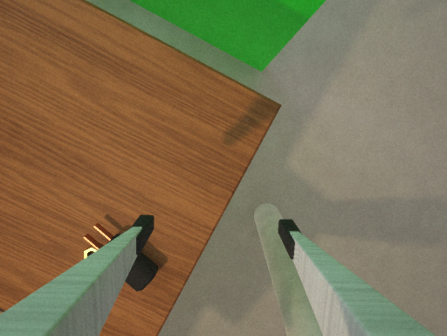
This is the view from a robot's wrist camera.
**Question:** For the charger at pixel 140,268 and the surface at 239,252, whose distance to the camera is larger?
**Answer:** The surface at 239,252.

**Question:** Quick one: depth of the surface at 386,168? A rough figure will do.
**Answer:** 1.02 m.

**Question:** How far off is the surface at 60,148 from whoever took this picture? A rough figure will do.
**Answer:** 0.24 m.

